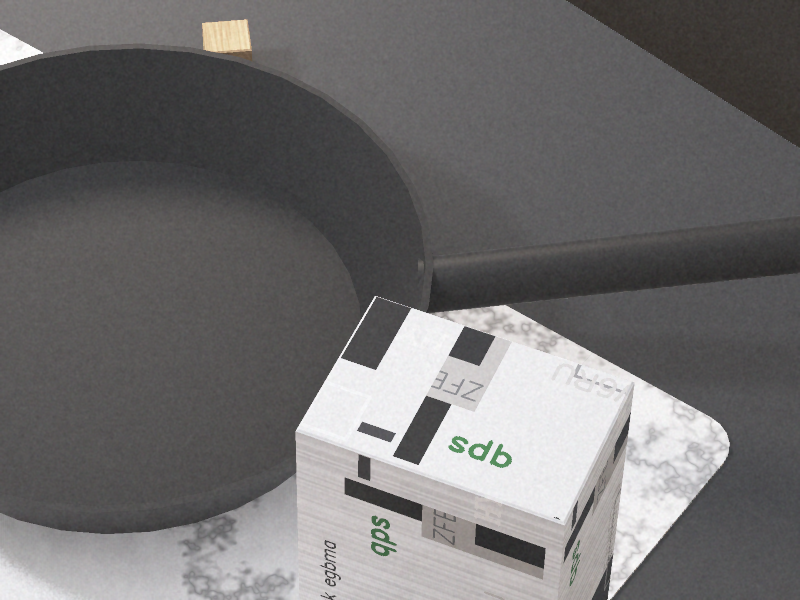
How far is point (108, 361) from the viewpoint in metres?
1.048

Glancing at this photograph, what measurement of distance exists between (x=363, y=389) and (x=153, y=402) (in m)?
0.211

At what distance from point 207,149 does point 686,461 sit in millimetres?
242

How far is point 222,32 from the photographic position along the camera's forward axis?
1.151 meters

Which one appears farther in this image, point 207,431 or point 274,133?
point 274,133

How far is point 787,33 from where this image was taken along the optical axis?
135.8 centimetres

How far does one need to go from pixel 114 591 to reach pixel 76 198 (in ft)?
0.639

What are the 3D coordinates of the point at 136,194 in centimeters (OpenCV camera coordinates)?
(-10.8, -4.3, 110.7)

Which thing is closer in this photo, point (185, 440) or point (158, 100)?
point (185, 440)

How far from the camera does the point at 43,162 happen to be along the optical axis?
1.112 metres

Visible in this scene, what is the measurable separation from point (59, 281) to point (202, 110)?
0.096 m

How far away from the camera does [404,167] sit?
3.698 feet

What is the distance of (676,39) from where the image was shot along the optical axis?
4.670 ft

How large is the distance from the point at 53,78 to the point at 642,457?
289 millimetres

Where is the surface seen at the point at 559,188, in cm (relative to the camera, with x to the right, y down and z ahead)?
(6.6, -4.6, 112.0)

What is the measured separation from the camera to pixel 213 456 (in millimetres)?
1018

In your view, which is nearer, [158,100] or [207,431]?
[207,431]

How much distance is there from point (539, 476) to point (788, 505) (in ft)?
0.726

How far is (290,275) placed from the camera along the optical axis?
107.9cm

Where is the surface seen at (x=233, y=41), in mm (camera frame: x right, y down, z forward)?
(-71, -110, 1148)

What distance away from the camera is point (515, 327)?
3.504 ft
